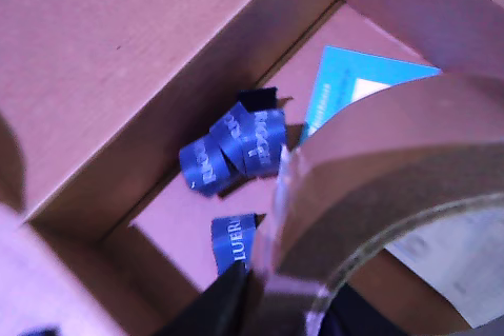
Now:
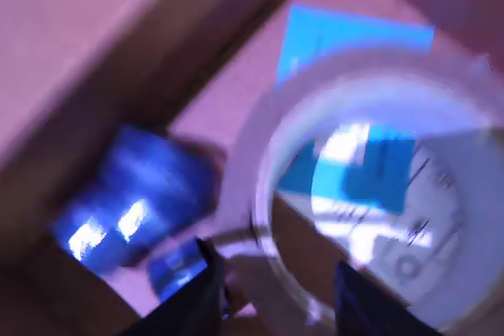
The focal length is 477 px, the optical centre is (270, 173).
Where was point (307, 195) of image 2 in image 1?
hidden
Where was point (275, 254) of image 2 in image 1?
moved
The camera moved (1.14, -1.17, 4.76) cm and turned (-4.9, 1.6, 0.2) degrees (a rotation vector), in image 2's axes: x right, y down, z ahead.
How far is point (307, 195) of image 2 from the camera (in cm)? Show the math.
In image 1: hidden, so can't triangulate
Estimated depth ≈ 20.2 cm
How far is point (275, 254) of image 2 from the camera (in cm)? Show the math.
In image 1: it moved, so can't triangulate
Estimated depth ≈ 15.8 cm
